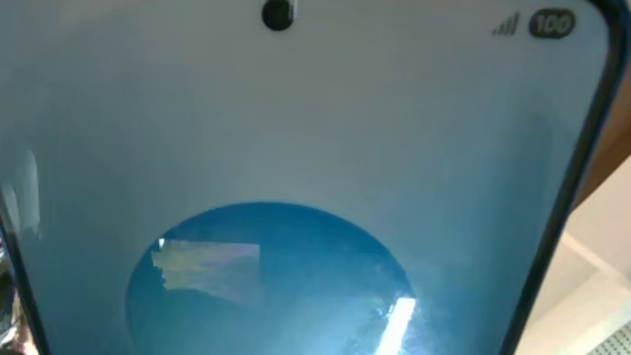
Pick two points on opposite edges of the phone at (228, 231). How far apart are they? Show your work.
Physical size: about 7.6 cm
Opposite edges: (0, 231), (559, 231)
Apparent size = 559 - 0 = 559 px
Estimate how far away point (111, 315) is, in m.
0.076
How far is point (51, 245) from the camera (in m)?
0.070
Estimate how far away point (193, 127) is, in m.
0.060
